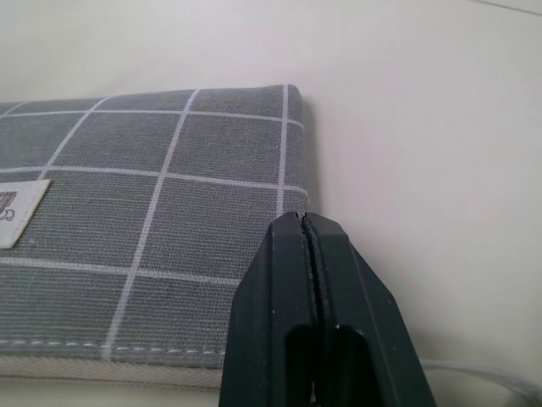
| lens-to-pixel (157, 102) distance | 137 mm |
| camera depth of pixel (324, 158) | 131 mm |
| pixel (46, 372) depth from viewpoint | 81 mm |
